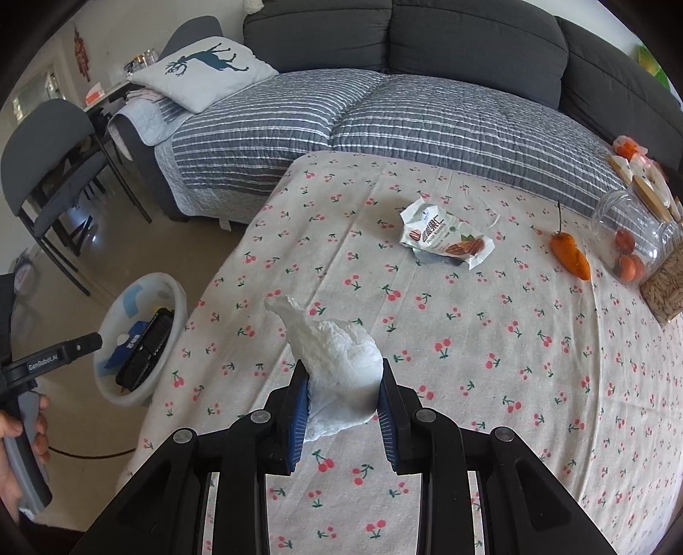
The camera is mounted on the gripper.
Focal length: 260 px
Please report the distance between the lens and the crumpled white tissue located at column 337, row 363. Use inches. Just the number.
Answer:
4.1
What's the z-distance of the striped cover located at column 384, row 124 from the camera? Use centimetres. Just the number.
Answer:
35.1
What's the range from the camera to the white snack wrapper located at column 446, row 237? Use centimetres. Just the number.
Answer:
25.1
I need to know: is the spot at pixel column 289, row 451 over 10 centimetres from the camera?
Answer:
no
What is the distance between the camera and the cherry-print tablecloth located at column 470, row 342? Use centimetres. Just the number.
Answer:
20.0
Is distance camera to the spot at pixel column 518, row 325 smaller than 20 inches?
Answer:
yes
